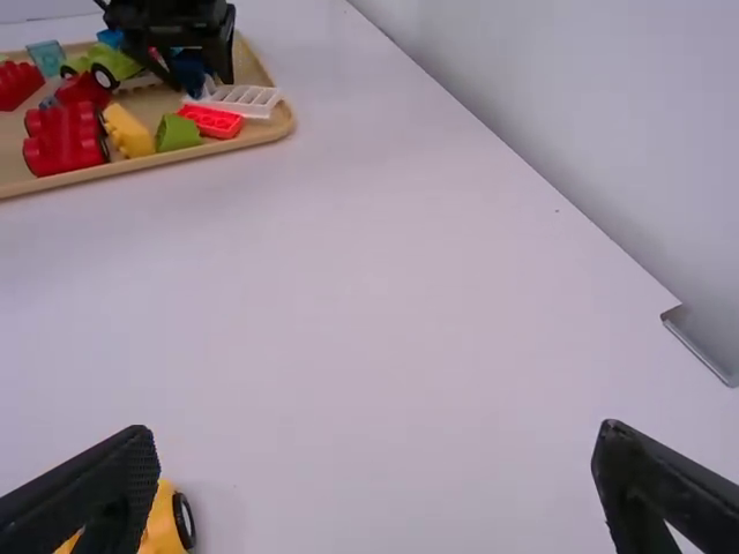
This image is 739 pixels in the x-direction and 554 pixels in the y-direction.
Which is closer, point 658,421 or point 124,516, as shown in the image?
point 124,516

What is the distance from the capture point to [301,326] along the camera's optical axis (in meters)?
0.316

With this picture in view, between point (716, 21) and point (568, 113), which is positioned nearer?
point (716, 21)

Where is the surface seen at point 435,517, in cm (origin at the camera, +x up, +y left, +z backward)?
(-12.7, -3.5, -24.2)

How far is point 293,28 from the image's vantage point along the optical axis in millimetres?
633

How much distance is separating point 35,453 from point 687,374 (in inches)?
16.20

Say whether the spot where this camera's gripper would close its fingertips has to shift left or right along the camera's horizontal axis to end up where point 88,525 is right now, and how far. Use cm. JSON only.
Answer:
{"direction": "left", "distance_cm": 5.1}

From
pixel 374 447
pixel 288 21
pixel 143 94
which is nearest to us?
pixel 374 447

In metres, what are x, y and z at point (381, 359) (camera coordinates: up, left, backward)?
(-0.051, -0.007, -0.302)

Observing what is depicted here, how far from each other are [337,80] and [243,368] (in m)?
0.391

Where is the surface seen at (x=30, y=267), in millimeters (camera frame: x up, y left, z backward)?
(12, 256, -337)

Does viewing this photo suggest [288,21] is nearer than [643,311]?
No

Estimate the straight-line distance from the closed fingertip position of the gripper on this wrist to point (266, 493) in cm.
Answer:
18.0

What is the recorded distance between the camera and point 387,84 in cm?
54.3

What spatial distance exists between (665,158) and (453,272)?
188 millimetres

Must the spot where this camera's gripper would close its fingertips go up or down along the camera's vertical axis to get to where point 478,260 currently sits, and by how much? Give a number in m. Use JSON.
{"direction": "up", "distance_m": 0.053}

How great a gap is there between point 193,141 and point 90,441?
0.914 ft

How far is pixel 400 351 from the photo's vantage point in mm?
307

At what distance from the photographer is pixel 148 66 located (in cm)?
45.0

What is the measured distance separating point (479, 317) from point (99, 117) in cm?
39.8

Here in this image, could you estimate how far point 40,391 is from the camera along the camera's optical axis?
0.905 feet

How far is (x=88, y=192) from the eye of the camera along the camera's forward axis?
15.49 inches

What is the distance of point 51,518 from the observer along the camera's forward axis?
65 millimetres

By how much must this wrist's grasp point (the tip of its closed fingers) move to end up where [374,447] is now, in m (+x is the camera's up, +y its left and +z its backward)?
(-0.062, -0.002, -0.170)

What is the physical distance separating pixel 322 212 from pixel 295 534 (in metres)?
0.247

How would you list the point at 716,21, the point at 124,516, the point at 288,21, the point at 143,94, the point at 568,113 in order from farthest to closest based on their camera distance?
the point at 288,21
the point at 143,94
the point at 568,113
the point at 716,21
the point at 124,516

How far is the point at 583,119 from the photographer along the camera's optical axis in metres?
0.407
